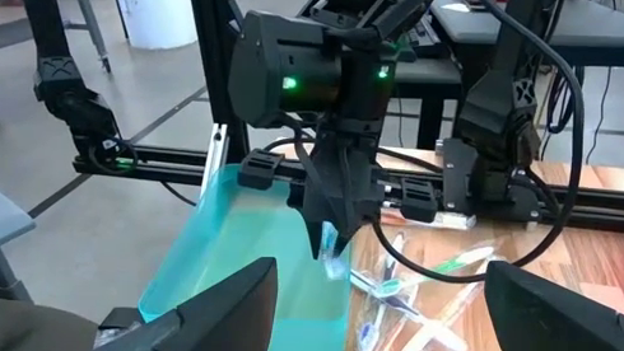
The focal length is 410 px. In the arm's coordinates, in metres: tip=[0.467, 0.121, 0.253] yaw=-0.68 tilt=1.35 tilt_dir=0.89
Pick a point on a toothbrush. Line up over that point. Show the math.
Toothbrush: at (399, 285)
Going straight down, the gripper lands: below the image
Offset right in the image: about 0.047 m
Offset up in the image: about 0.252 m
Image right, in the arm's axes = (cos(yaw), sin(yaw)) = (cos(-0.68), sin(-0.68)) = (0.778, -0.629)
Image up, in the arm's axes = (-sin(yaw), cos(yaw)) = (0.629, 0.778)
Move = offset right * image right + offset up * image up = 0.047 * (0.778, -0.629) + 0.252 * (0.629, 0.778) = (0.195, 0.166) m
Goal = tip + move = (0.467, 0.121) + (0.195, 0.166) = (0.662, 0.287) m
Distance to move = sqrt(0.195^2 + 0.166^2) = 0.256 m
Lined up before the move (within 0.02 m)? 0.256 >= 0.02, so no
